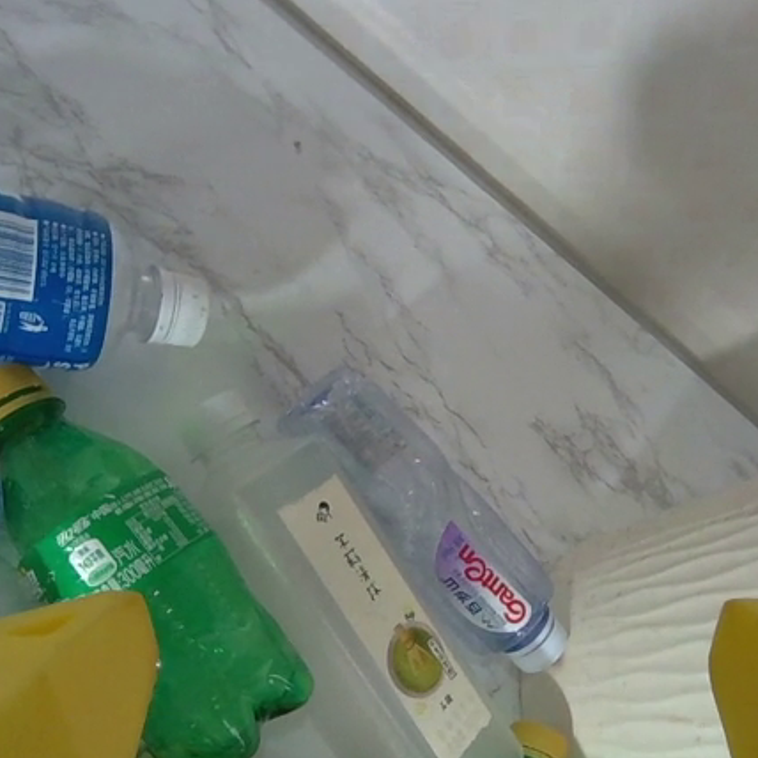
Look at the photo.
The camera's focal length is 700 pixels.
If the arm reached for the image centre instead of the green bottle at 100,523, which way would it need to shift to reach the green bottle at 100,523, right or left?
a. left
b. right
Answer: a. left
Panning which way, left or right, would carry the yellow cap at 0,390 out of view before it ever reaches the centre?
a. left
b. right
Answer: b. right
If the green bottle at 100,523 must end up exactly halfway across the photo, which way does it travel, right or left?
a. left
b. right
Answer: b. right
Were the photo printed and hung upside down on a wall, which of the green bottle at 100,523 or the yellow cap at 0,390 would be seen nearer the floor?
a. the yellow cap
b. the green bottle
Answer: a. the yellow cap
